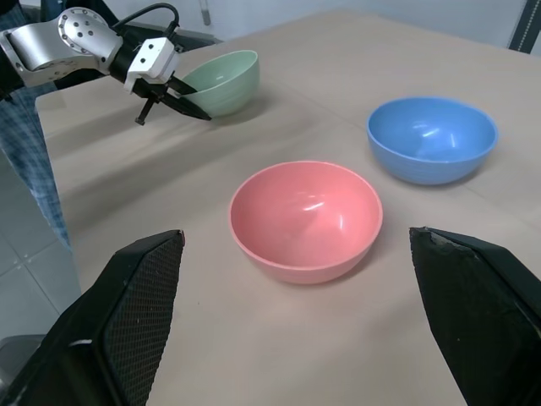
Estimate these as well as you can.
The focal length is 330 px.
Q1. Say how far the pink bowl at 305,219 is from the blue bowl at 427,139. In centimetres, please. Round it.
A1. Straight line: 19 cm.

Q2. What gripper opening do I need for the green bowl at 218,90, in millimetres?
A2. About 112 mm, judging by the image.

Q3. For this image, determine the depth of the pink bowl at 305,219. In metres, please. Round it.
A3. Approximately 0.34 m.

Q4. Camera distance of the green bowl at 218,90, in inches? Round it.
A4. About 18 in.

